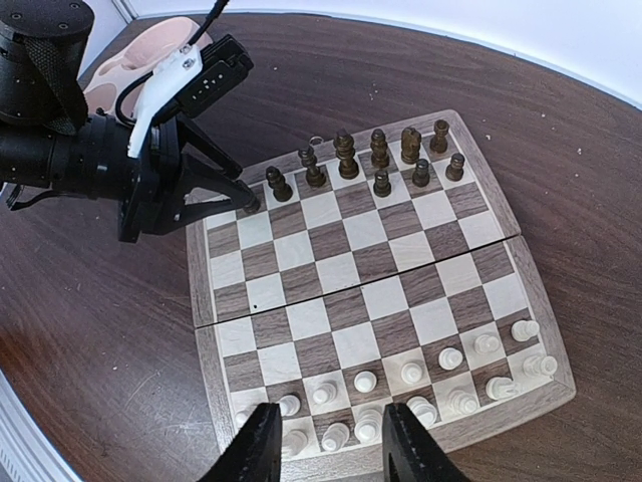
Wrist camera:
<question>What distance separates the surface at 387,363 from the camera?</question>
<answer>9.3 in.</answer>
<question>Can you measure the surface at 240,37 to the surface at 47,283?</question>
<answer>18.1 in.</answer>
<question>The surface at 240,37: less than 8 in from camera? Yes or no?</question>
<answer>No.</answer>
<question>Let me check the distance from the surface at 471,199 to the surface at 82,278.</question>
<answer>17.2 in.</answer>
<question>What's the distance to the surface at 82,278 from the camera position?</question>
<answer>13.5 in.</answer>
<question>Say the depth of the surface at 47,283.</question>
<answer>13.9 in.</answer>
